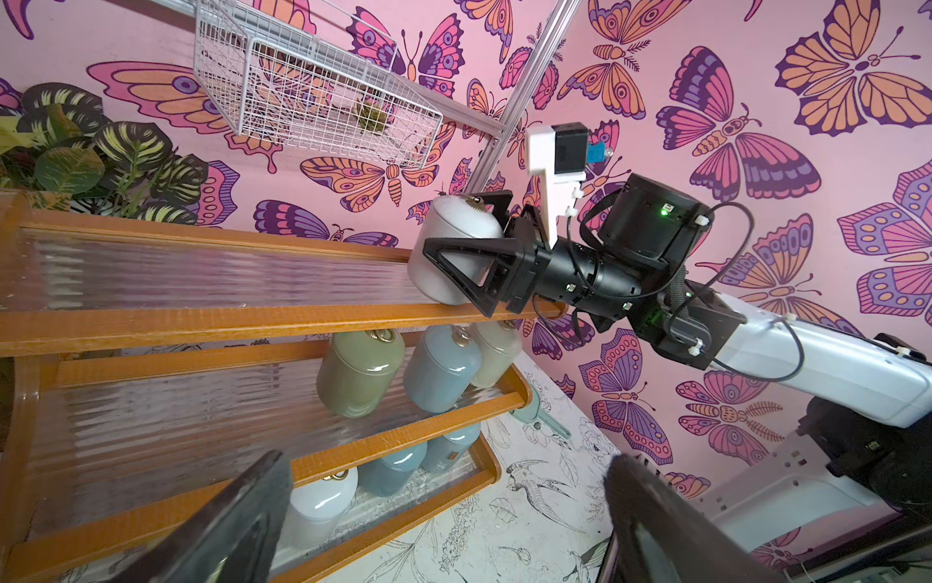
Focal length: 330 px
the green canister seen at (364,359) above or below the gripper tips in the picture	above
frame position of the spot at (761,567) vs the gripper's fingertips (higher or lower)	lower
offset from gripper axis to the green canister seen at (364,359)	left 3 inches and down 4 inches
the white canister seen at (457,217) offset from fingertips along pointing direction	8 inches
